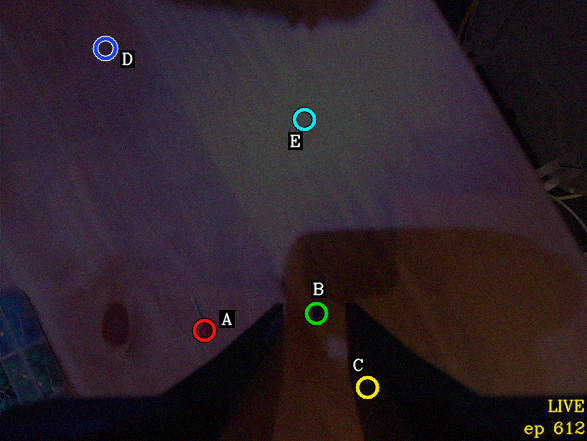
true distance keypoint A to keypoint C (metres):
0.068
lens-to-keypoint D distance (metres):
0.146
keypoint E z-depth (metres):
0.138
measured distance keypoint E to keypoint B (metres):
0.066
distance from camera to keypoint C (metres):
0.102
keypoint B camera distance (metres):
0.142
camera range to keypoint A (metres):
0.148
